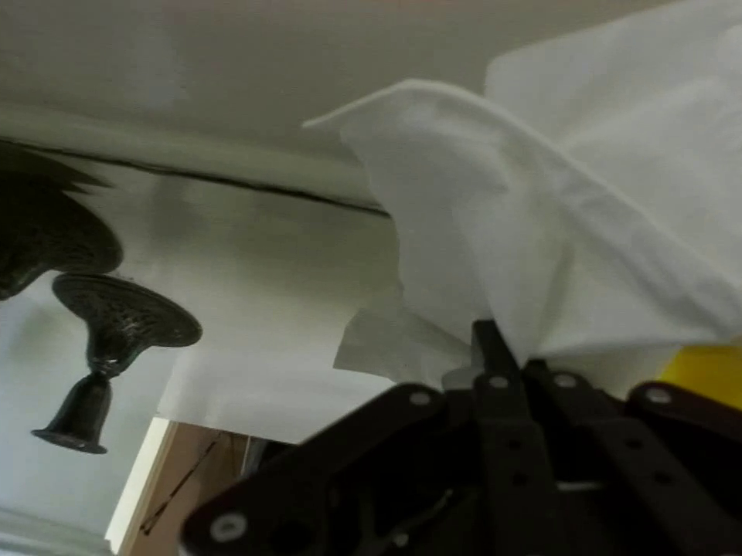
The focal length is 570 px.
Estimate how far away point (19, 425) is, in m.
0.385
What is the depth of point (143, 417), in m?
0.562
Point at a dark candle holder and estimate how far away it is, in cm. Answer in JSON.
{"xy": [137, 321], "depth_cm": 35.0}
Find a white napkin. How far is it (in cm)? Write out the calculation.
Position in the image: (576, 190)
Endpoints: (547, 42), (636, 349)
Apparent size = √((636 - 547)² + (349 - 42)²) = 320 px
Actual size ≈ 8.4 cm
Distance = focal length × actual size / apparent size = 570 × 8.4 / 320 = 15.0 cm
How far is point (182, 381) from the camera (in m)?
0.483
